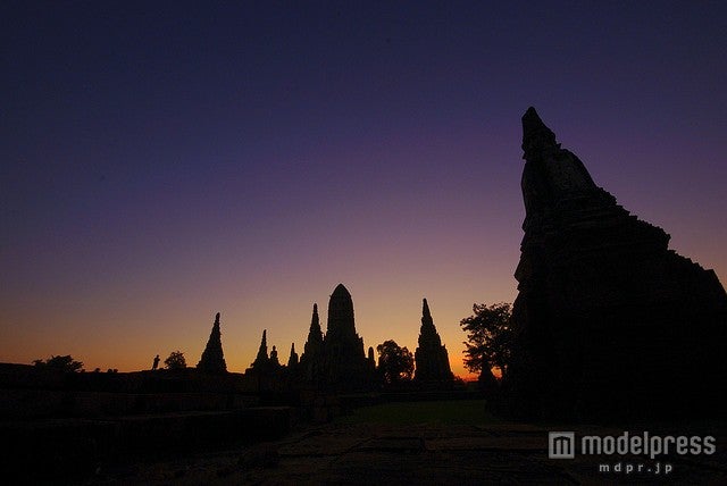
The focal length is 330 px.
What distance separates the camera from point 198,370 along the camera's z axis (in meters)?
6.27

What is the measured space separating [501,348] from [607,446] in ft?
99.1

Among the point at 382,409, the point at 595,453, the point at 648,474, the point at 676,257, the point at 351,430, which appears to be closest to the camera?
the point at 648,474

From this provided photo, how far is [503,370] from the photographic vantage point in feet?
99.2

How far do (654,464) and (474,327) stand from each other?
33.3m

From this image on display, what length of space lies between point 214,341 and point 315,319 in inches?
516

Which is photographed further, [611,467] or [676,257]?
[676,257]

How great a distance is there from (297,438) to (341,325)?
26.0m

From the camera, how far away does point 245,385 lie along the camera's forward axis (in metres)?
7.24

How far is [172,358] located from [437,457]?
63.2 metres

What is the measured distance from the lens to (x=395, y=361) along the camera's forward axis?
53312 millimetres

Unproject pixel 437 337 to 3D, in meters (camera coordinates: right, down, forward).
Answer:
(7.67, 9.78, 34.28)

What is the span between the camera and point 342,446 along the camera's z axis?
162 inches

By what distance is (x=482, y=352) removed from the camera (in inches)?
1292

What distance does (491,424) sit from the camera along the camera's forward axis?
6.96 m

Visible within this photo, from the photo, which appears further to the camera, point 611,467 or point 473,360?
point 473,360

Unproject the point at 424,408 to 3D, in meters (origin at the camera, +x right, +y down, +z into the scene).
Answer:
(2.66, 7.24, 14.56)

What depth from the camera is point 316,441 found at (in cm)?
479

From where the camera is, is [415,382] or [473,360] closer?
[415,382]

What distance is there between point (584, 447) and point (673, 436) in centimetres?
156

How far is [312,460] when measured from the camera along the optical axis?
3383 mm

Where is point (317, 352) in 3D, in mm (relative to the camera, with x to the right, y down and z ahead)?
(-5156, 12286, 37281)

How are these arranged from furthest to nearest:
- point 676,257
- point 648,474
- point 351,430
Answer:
1. point 676,257
2. point 351,430
3. point 648,474
